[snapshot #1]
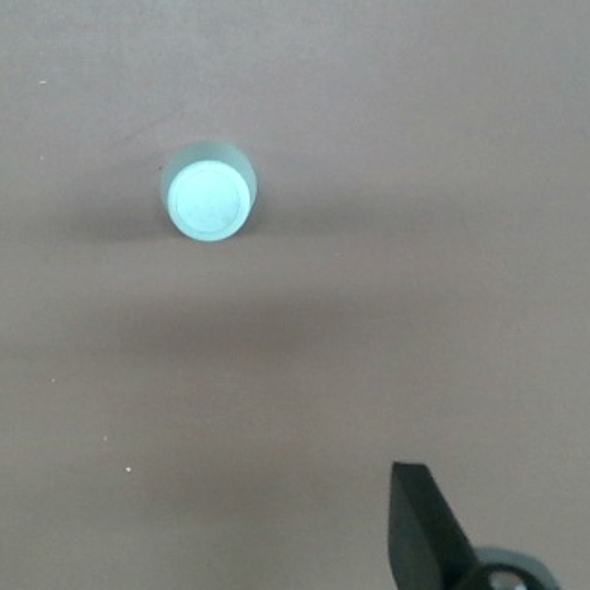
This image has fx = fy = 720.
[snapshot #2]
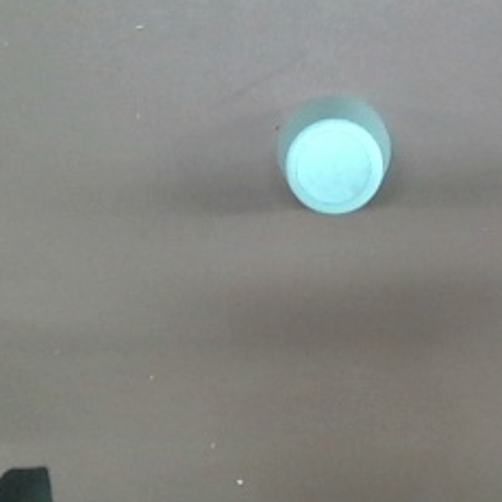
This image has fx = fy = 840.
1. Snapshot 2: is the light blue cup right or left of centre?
right
